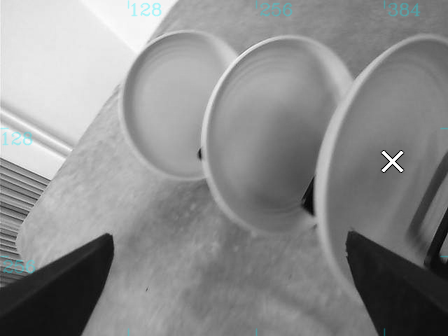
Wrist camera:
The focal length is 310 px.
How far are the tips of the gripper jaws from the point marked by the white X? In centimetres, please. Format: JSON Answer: {"estimate_cm": 19.4}
